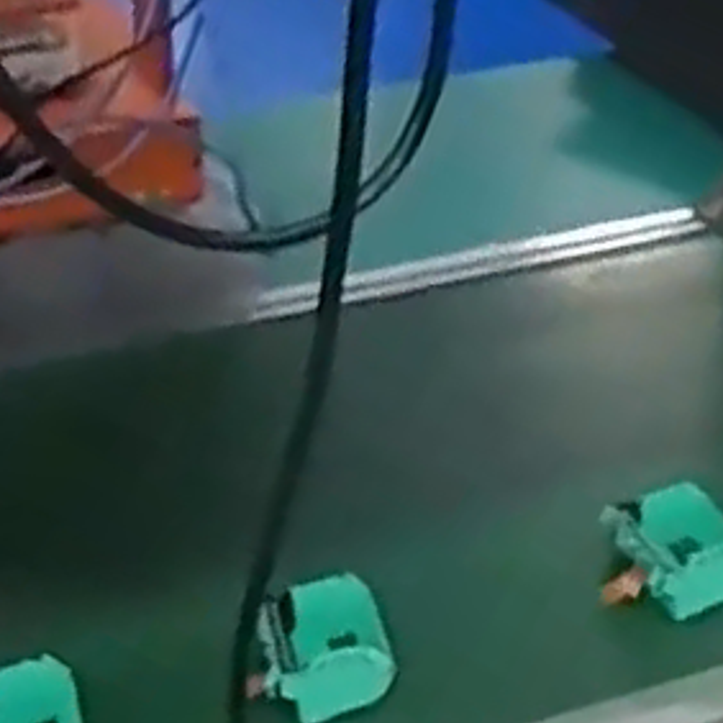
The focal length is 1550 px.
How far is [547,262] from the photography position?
1.22 metres

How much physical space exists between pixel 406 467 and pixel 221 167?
0.28 metres

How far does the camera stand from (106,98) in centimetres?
96.6

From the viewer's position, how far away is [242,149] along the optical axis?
1074mm

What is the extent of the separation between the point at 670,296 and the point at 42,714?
0.68 meters

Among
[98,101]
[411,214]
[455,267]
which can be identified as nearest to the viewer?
[98,101]

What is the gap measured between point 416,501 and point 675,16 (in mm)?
606

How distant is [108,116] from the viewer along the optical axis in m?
0.97

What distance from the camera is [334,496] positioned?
1164 mm

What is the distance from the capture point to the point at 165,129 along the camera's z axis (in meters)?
1.02

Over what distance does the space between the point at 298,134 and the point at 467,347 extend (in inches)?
8.52

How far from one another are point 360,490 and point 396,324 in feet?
0.43

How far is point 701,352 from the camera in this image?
4.124 ft

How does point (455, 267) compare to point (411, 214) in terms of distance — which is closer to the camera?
point (455, 267)

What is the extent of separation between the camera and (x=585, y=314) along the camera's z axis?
4.012ft

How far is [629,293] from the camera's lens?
1235mm

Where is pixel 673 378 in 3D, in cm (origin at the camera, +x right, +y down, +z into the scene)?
(24.9, 1.4, 125.3)

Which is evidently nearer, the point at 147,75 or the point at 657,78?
the point at 147,75

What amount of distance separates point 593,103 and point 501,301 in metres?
0.42

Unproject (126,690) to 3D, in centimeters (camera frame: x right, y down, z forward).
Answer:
(-12.8, 17.9, 83.5)

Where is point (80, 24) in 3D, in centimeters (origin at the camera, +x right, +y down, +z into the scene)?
(-18.9, -22.7, 105.0)

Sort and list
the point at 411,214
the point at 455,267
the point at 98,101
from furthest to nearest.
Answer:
the point at 411,214 > the point at 455,267 > the point at 98,101
